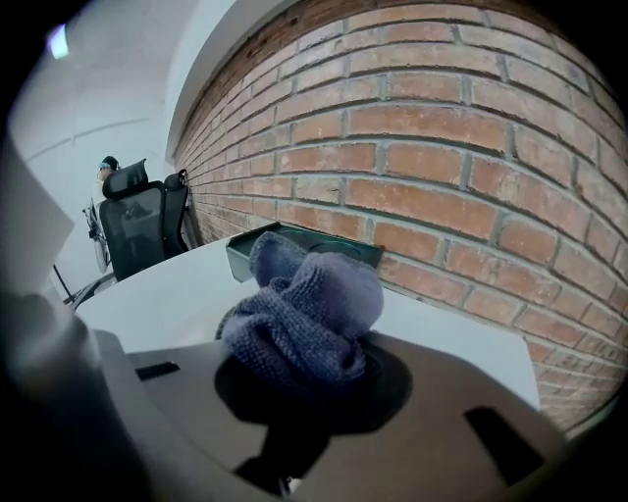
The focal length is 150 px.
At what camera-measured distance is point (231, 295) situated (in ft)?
0.78

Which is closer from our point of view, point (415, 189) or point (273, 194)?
point (415, 189)

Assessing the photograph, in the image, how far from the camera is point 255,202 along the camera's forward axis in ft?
1.40

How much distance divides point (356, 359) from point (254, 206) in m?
0.47

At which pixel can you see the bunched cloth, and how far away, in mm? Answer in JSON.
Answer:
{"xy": [304, 315], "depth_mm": 68}

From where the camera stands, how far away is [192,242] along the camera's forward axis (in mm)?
1426

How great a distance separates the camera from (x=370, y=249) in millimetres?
242

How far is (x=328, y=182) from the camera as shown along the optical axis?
26.0 cm

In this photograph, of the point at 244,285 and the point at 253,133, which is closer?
the point at 244,285

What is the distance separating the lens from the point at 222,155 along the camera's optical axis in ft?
1.56

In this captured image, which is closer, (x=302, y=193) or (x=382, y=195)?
(x=382, y=195)

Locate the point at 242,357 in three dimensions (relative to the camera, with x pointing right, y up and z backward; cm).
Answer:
(-3.4, -4.9, -5.5)

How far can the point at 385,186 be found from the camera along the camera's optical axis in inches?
8.06

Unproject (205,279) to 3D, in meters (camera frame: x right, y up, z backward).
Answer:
(-0.240, -0.063, -0.273)

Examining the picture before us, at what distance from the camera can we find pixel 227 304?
8.64 inches

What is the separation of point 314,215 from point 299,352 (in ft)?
0.90

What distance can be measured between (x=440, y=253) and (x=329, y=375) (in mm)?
226

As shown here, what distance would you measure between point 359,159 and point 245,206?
0.40 metres
